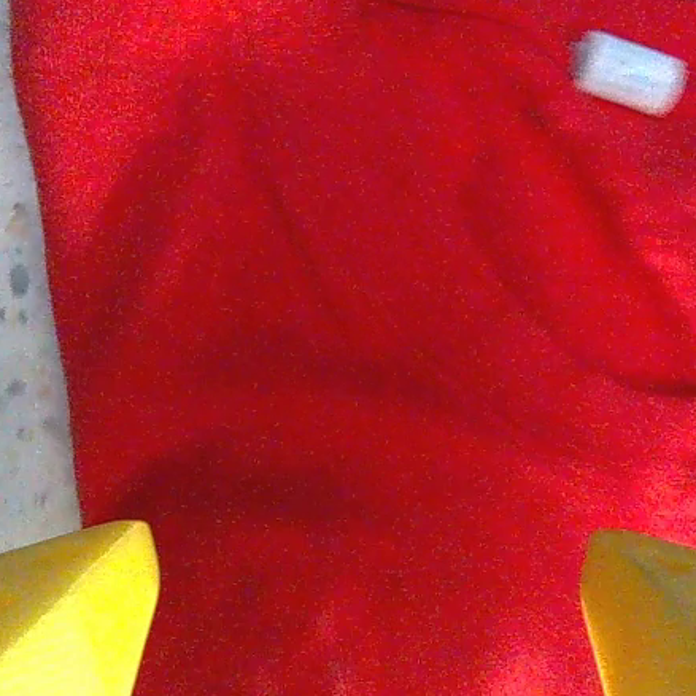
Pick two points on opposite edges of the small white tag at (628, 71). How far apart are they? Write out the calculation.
Actual span ~ 1.3 cm
Edge pixels: (618, 102), (638, 45)
Span in the image = sqrt((638 - 618)**2 + (102 - 45)**2) = 60 px
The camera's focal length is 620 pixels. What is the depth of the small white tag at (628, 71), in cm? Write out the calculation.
Distance from the camera = focal length * actual span / span in the image = 620 * 1.3 / 60 = 13.4 cm
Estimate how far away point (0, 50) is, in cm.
10.7
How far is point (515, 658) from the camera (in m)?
0.13
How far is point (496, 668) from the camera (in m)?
0.13
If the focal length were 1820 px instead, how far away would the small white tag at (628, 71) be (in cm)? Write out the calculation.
Distance from the camera = focal length * actual span / span in the image = 1820 * 1.3 / 60 = 39.4 cm
